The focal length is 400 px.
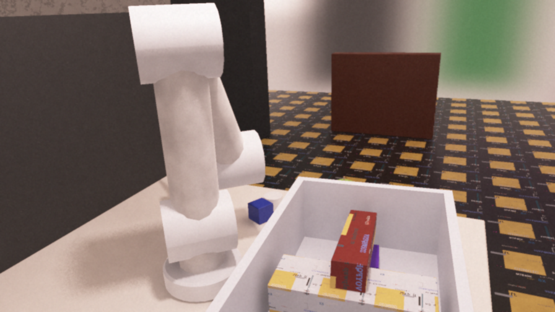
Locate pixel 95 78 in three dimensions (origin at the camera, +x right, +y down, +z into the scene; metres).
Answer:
(-0.377, -0.160, 0.831)

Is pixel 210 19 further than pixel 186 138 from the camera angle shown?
No

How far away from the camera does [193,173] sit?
0.552m

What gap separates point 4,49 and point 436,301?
747 millimetres

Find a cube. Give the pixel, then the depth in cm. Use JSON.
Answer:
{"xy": [260, 210], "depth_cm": 80.1}

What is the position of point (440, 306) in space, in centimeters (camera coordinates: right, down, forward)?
(23.2, 21.4, 57.1)

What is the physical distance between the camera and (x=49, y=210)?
765mm

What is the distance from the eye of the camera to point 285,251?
2.090ft

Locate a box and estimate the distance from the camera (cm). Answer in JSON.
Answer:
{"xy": [353, 252], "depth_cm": 51.3}

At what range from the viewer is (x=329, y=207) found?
72.0cm

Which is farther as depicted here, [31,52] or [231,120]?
[31,52]

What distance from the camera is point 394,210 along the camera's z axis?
26.87 inches

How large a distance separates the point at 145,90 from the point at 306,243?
0.544 meters

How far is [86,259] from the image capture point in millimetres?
721

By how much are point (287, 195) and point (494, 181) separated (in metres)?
2.289

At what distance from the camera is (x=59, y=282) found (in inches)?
26.05

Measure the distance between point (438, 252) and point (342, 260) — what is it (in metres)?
0.250

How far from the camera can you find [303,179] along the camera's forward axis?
72.1 centimetres

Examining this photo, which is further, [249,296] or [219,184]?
[219,184]
